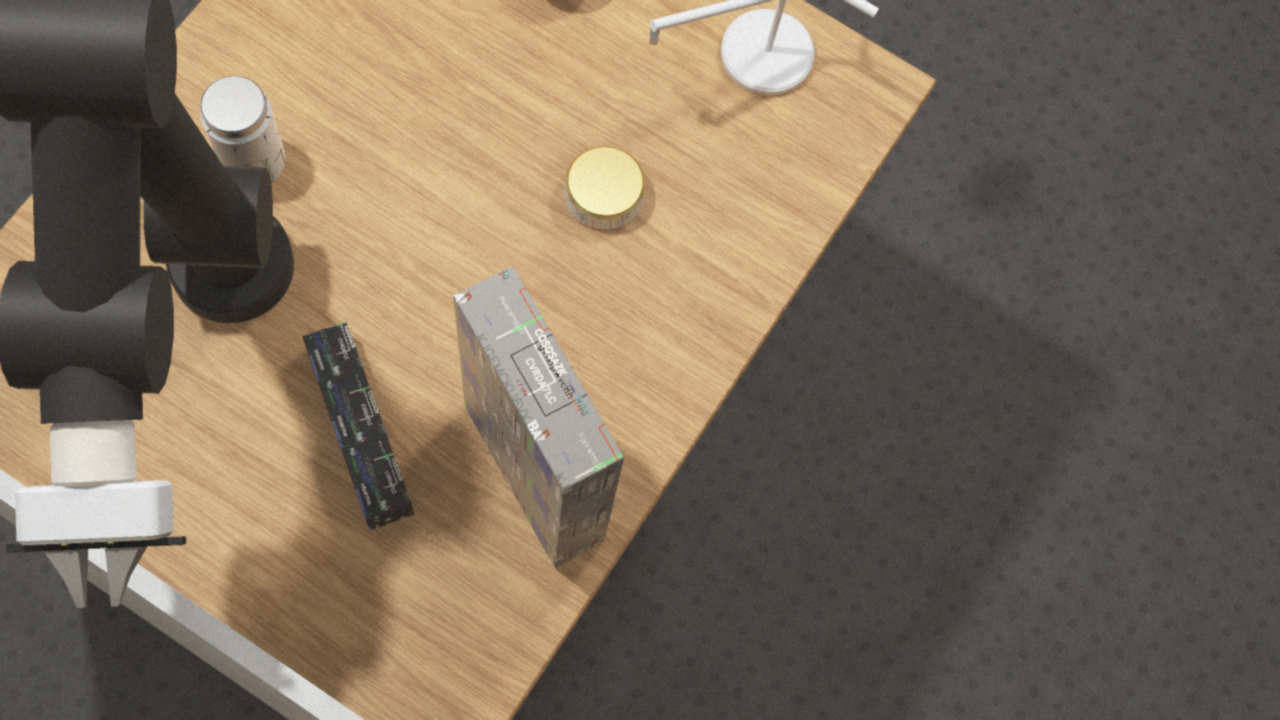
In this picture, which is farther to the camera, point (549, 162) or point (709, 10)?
point (549, 162)

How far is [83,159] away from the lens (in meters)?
1.110

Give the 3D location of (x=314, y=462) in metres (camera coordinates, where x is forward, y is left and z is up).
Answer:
(1.618, 0.325, -0.102)

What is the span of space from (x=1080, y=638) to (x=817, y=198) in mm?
1105

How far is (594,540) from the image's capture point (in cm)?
157.9

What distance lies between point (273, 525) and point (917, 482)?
1.280m

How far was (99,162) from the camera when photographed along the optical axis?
3.661 ft

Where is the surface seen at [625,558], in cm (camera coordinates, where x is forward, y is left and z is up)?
(251.8, 2.3, -30.8)

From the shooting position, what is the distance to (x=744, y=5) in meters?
1.648

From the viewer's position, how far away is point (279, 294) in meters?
1.654

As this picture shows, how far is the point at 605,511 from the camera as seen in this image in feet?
4.841

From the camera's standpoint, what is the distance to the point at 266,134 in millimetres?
1619

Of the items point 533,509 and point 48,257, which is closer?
point 48,257

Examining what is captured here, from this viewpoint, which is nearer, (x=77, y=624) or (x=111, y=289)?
(x=111, y=289)

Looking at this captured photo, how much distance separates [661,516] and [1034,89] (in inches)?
39.97

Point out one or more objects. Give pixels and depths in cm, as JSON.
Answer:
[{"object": "box", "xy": [536, 417], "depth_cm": 131.7}, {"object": "can", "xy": [604, 187], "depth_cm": 169.8}]

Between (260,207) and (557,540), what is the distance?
1.381ft

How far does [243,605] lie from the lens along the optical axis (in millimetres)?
1568
